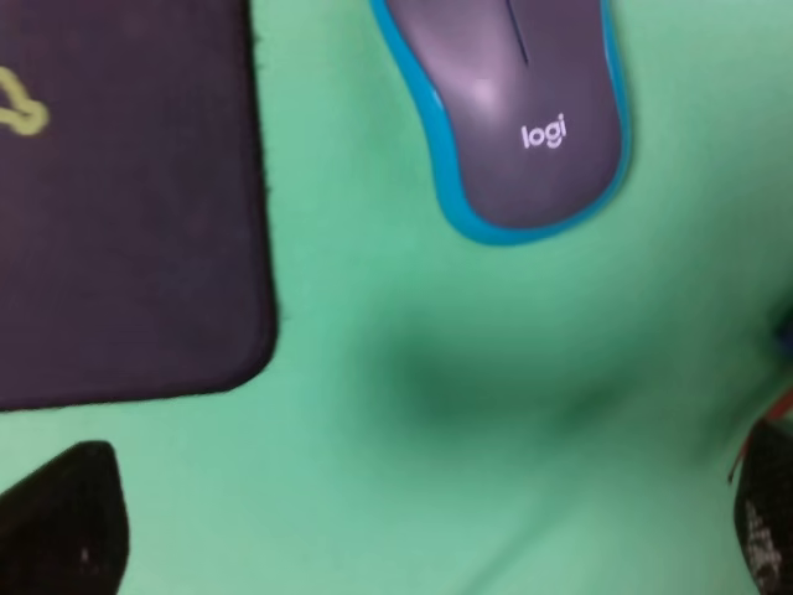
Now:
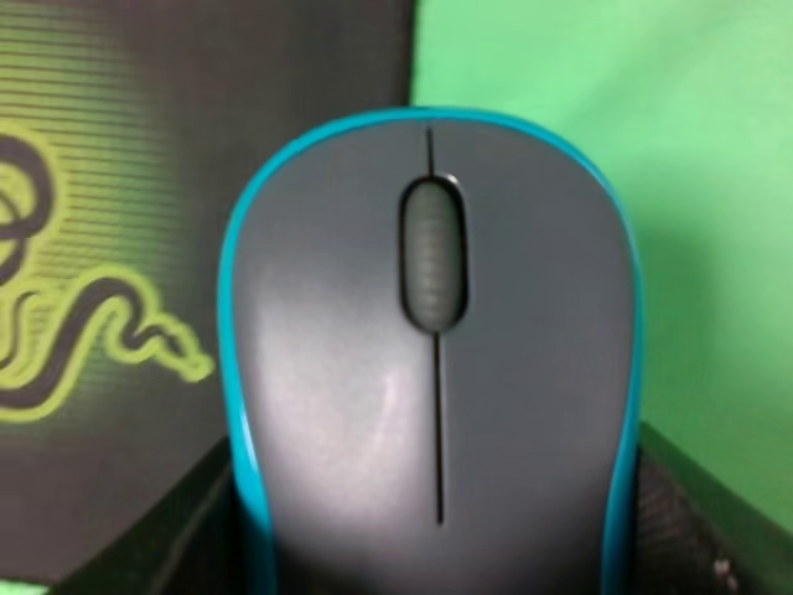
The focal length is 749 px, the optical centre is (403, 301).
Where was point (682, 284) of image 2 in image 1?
out of view
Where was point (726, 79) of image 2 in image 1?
out of view
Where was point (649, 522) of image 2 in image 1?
on the gripper
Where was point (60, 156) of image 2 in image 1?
out of view
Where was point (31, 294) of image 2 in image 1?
out of view
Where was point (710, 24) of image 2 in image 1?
out of view
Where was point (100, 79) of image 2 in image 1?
out of view
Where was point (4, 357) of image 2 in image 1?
out of view
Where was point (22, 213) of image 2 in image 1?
out of view
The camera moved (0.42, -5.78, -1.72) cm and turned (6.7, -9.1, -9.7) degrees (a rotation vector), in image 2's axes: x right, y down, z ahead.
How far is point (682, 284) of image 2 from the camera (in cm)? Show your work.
Same point in image 1: out of view, so can't triangulate
Depth by eye: about 21.4 cm
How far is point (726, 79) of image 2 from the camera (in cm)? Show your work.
Same point in image 1: out of view, so can't triangulate
Depth by eye: about 20.3 cm
